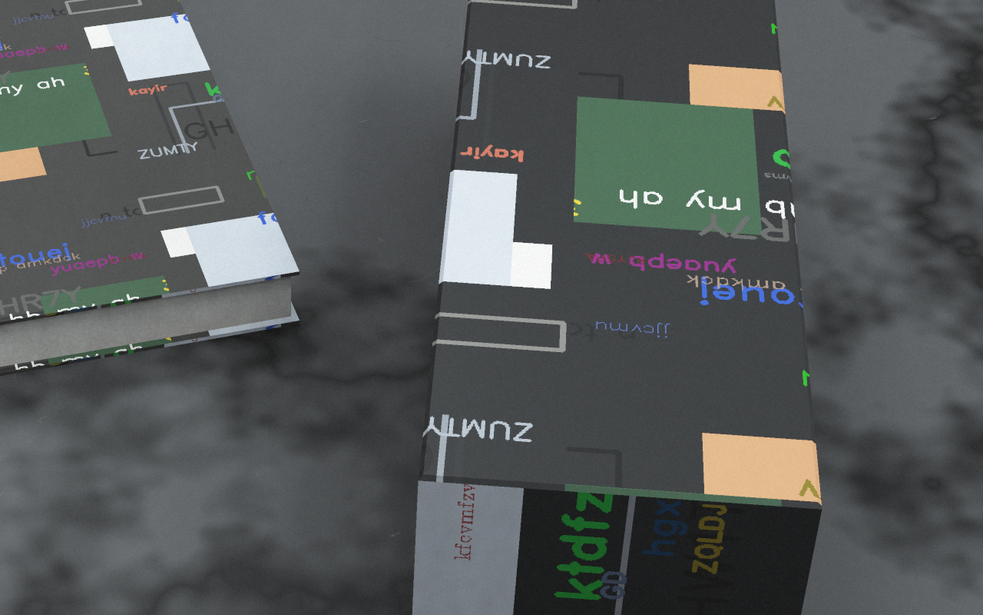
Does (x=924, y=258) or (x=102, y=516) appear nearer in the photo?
(x=102, y=516)

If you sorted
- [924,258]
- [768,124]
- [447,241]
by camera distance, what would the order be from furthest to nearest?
1. [924,258]
2. [768,124]
3. [447,241]

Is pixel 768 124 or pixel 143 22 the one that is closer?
pixel 768 124

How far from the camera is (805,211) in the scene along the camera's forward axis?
22.95 inches

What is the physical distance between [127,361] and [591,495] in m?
0.165

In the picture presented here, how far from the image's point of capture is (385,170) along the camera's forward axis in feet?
1.926

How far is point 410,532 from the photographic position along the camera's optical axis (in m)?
0.486

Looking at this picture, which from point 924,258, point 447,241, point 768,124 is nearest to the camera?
point 447,241

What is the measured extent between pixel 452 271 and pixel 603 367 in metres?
0.038

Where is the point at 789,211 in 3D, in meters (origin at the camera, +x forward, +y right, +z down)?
(0.460, 0.060, -0.019)

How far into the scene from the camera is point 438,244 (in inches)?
22.21

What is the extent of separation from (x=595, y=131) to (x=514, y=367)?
78mm

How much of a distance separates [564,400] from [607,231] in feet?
0.169

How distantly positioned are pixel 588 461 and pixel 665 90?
0.119 m

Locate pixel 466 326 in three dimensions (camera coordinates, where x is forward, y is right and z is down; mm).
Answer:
(427, -5, 4)

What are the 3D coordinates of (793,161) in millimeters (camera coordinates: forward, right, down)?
(599, 79, -38)

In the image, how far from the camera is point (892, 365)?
0.537 metres

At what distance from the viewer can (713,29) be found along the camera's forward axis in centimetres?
51.1

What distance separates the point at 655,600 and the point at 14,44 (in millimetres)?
267

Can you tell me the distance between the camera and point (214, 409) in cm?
51.3

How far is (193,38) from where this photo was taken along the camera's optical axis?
60.1 centimetres

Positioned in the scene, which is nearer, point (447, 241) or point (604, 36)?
point (447, 241)

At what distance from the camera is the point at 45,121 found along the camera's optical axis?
569mm
